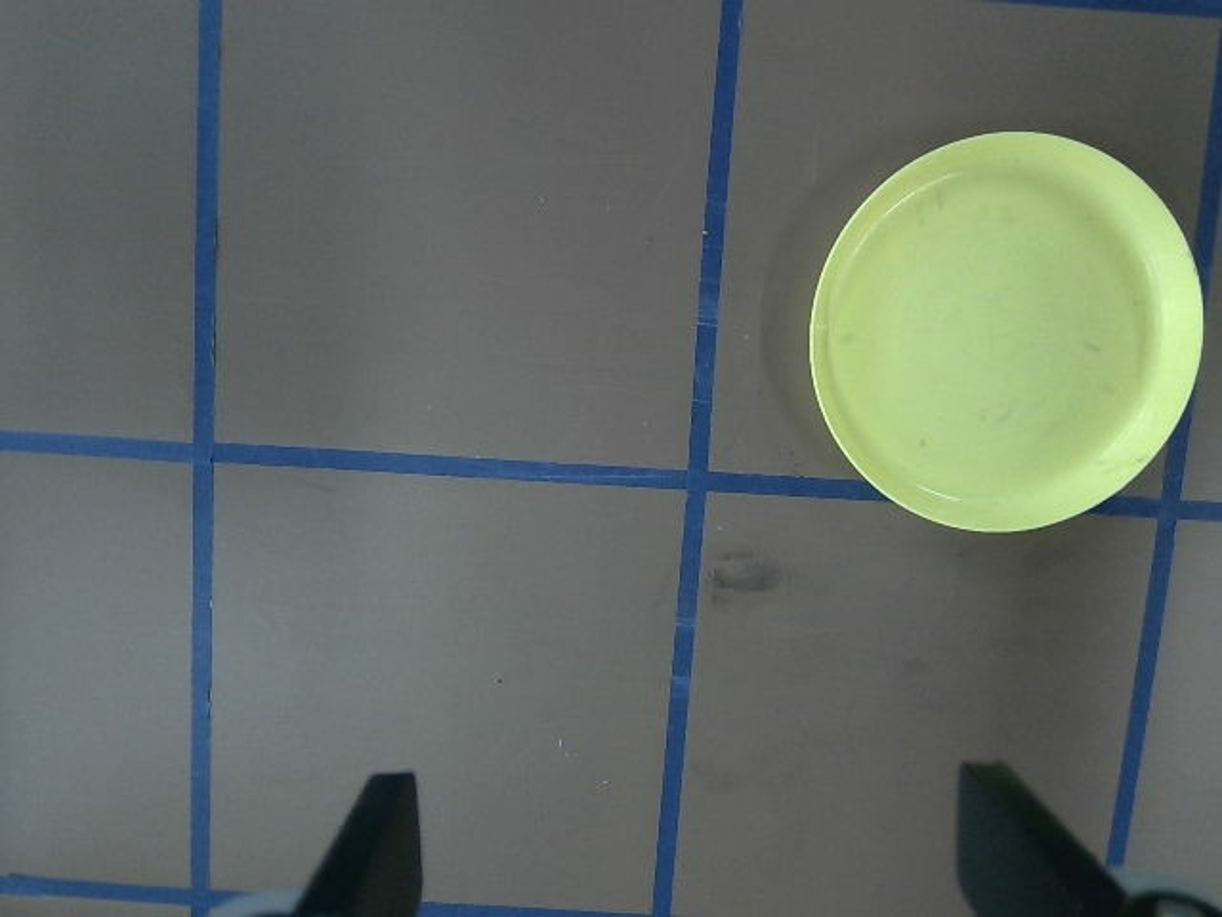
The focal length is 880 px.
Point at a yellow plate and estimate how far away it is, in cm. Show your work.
Pixel: (1009, 331)
Opposite edges: (1007, 132), (1007, 532)
Size in the image = 532 - 132 = 400 px
True size ≈ 18.6 cm
Depth = focal length · true size / size in the image = 880 · 18.6 / 400 = 40.9 cm
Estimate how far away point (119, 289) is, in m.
0.424
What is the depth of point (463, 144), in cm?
41.6
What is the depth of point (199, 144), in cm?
41.6
